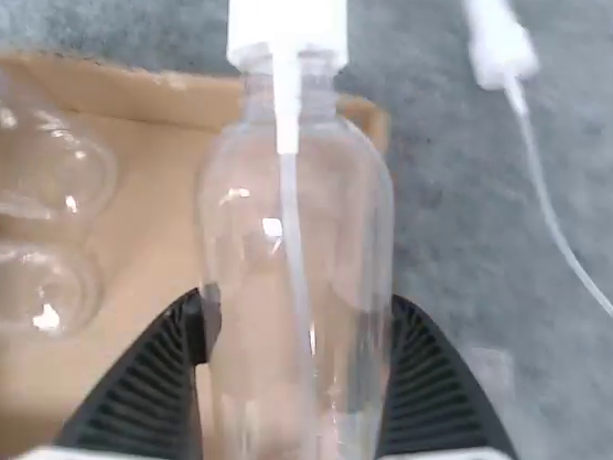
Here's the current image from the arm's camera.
Estimate the camera's range to the spot at (95, 96).
Answer: 0.20 m.
From the camera, how far is the spot at (584, 177)?
Answer: 0.21 m.
Say the depth of the spot at (115, 267).
Answer: 0.21 m.
Can you tell how far the spot at (530, 340) is from the camera?
Answer: 0.21 m.
Check whether the distance from the camera to the spot at (599, 378) exceeds 0.09 m. Yes or no?
Answer: Yes.
Tell me the distance between the spot at (501, 207) and the spot at (530, 340).
Answer: 0.06 m.
